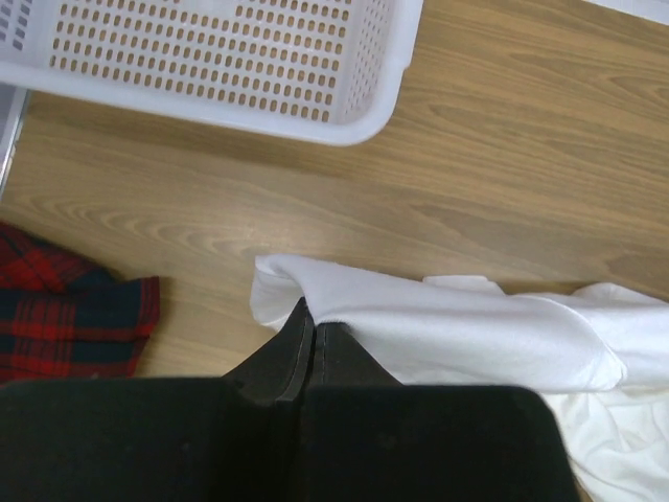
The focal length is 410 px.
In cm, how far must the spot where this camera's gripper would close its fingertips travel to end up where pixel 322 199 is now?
23.4

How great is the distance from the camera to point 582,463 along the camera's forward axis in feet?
1.14

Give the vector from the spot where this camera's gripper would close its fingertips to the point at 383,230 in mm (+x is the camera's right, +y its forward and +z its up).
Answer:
(48, 224, 42)

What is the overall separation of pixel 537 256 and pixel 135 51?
1.346ft

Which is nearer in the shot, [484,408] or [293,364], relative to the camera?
[484,408]

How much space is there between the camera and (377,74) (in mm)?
286

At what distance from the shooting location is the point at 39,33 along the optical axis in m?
0.35

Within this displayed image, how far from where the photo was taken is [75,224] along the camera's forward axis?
364 mm

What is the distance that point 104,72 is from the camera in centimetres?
36.4

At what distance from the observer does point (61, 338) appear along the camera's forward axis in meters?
0.30

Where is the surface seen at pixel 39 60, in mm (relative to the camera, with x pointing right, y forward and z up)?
(-262, 356, 172)

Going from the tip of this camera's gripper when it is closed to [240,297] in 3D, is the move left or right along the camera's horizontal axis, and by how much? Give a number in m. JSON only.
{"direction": "left", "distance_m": 0.080}

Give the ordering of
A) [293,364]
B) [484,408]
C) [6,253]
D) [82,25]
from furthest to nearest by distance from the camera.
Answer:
[82,25], [6,253], [293,364], [484,408]

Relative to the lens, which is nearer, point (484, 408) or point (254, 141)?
point (484, 408)

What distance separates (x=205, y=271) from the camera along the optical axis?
36.7cm

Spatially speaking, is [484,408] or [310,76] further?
[310,76]

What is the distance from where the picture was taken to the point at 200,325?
36.6 cm

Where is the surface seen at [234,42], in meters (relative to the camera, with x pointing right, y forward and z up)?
(-0.094, 0.370, 0.195)

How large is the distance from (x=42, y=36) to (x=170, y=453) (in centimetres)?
45.8

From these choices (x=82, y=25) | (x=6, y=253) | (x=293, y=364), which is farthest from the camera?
(x=82, y=25)

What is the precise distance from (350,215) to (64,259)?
243 millimetres

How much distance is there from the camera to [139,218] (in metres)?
0.37

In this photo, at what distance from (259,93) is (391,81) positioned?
0.15m

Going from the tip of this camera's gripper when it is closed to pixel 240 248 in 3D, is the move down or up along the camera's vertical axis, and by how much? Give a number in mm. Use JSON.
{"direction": "up", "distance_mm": 26}

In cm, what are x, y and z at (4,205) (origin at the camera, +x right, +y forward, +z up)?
(-29.8, 36.2, 4.5)

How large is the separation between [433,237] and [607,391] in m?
0.19

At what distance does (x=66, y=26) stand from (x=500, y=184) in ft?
1.36
